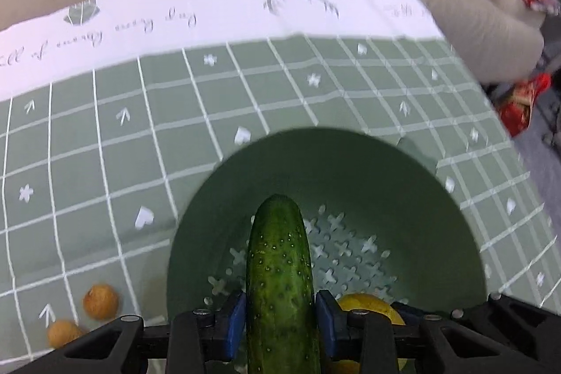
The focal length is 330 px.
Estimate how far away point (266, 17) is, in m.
0.341
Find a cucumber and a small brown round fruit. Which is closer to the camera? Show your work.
Cucumber: pixel (281, 329), depth ≈ 13.2 cm
Small brown round fruit: pixel (102, 298), depth ≈ 18.2 cm
Depths: 13.2 < 18.2
Answer: cucumber
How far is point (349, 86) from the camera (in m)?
0.325
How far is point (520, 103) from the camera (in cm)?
89.8
